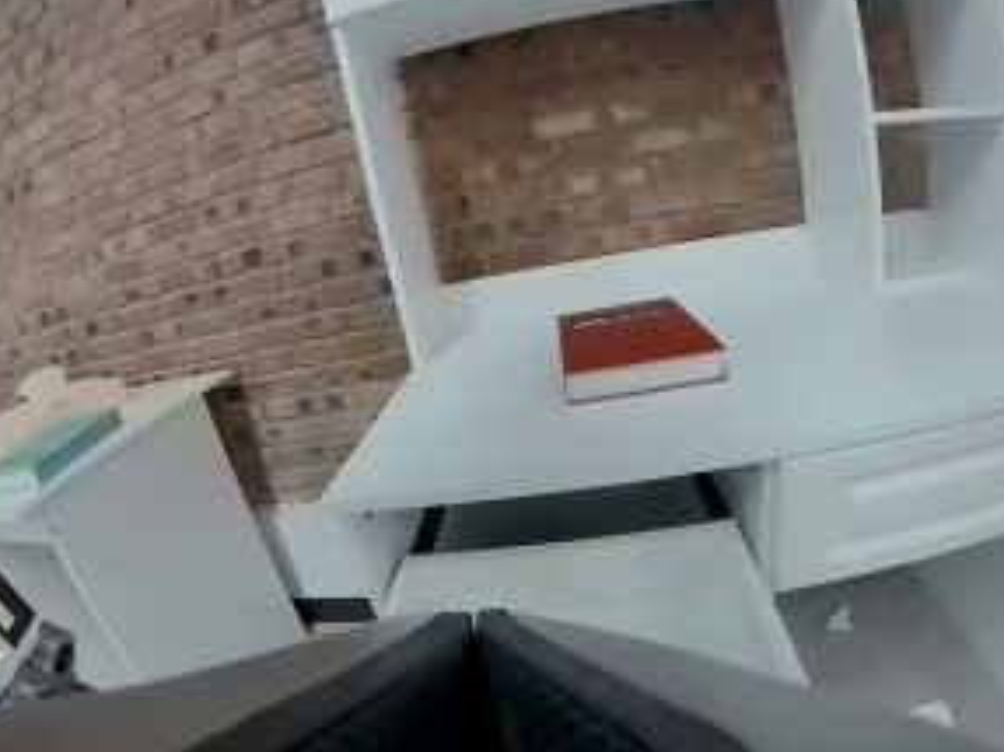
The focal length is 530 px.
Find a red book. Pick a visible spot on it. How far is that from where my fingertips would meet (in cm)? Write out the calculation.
Where the fingertips would meet: pixel (442, 615), depth ≈ 10.7 cm
Red book: pixel (638, 348), depth ≈ 58.1 cm
Ahead = object depth - fingertip depth = 58.1 - 10.7 = 47.4 cm
Right of the fingertips ≈ 19.1 cm
Down from the fingertips ≈ -7.3 cm
Total distance = sqrt(ahead^2 + right^2 + down^2) = sqrt(47.4^2 + 19.1^2 + (-7.3)^2) = 51.6 cm
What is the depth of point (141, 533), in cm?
85.3
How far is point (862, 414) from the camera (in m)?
0.404
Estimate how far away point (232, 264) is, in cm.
110.8
